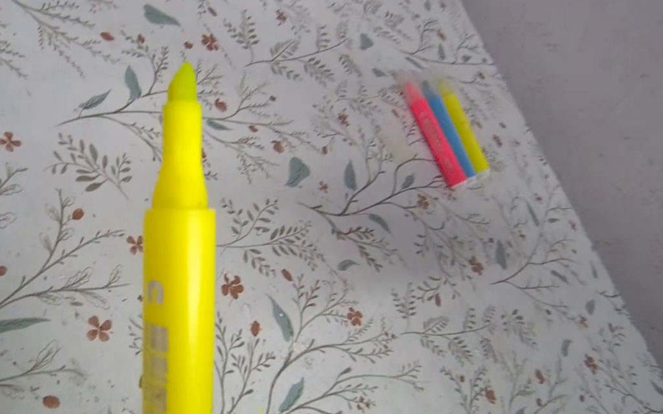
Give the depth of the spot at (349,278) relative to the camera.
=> 354 mm
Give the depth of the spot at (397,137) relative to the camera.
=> 489 mm
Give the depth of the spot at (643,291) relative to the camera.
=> 691 mm
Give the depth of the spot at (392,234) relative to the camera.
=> 413 mm
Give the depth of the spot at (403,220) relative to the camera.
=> 433 mm
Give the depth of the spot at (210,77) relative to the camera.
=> 345 mm
